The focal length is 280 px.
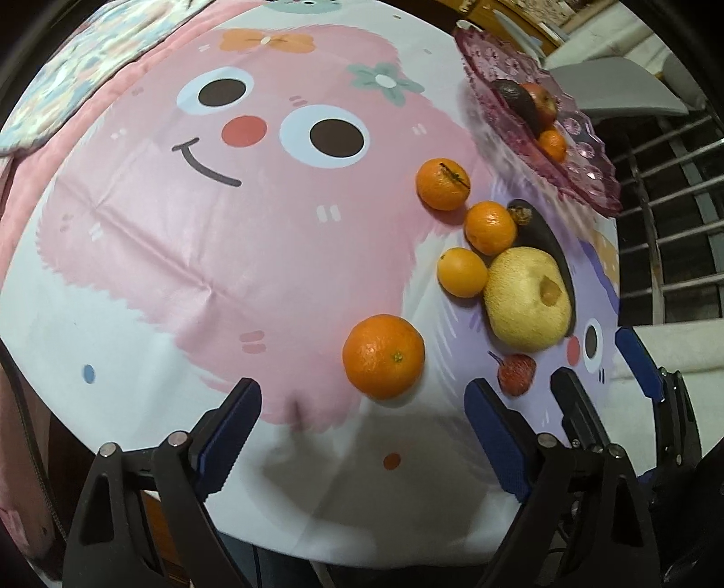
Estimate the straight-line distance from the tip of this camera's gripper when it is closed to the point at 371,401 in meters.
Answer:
0.042

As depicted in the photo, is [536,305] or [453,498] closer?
[536,305]

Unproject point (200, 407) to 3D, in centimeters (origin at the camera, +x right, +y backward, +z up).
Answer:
(-9.2, -13.5, -5.8)

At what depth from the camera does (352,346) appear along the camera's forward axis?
14.1cm

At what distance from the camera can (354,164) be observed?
18.1 centimetres

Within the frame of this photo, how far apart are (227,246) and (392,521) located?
217 millimetres

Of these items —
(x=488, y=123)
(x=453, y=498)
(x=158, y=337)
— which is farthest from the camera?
(x=488, y=123)

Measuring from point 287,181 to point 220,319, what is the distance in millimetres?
97

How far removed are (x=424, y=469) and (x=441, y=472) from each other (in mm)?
16

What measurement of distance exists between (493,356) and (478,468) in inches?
3.68

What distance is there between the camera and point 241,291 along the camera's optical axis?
150 mm

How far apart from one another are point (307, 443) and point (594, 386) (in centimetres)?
33.7

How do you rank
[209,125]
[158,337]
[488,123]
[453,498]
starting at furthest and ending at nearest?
[488,123]
[453,498]
[209,125]
[158,337]

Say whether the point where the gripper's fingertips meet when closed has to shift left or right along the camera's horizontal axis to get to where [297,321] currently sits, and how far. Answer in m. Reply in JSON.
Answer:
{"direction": "left", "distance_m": 0.036}

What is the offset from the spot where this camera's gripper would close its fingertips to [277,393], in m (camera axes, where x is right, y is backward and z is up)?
(-0.048, -0.019, -0.015)

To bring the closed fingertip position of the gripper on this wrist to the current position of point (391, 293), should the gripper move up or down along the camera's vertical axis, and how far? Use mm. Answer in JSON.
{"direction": "up", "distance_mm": 43}

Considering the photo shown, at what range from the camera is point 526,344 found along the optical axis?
6.19 inches

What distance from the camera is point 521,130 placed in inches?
6.10

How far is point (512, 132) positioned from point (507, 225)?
0.312 feet

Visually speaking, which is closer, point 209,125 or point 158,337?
point 158,337

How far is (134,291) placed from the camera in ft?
0.423

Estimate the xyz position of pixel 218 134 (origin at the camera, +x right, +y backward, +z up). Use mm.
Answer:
(-103, -154, 125)

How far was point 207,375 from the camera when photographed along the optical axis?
0.138m

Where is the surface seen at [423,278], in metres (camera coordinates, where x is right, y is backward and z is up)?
(0.042, -0.185, 0.019)

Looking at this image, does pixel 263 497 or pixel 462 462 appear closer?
pixel 263 497

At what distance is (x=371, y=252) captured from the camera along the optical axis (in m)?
0.176

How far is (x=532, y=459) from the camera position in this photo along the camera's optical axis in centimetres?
6.1
